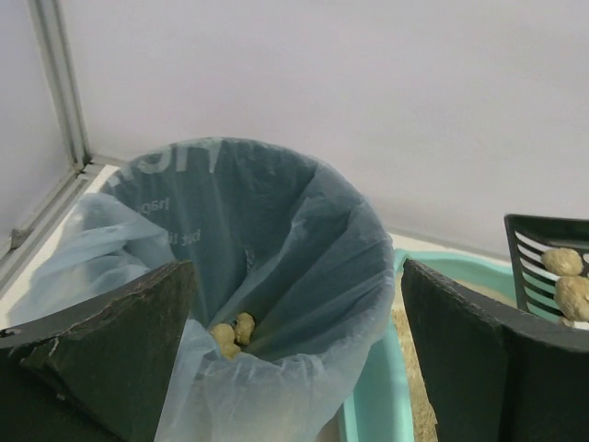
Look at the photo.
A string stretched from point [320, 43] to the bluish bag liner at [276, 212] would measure 0.288 m.
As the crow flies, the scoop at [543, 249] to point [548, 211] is 0.549 m.
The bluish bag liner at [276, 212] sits 0.399 m from the camera.
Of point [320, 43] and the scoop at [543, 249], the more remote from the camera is point [320, 43].
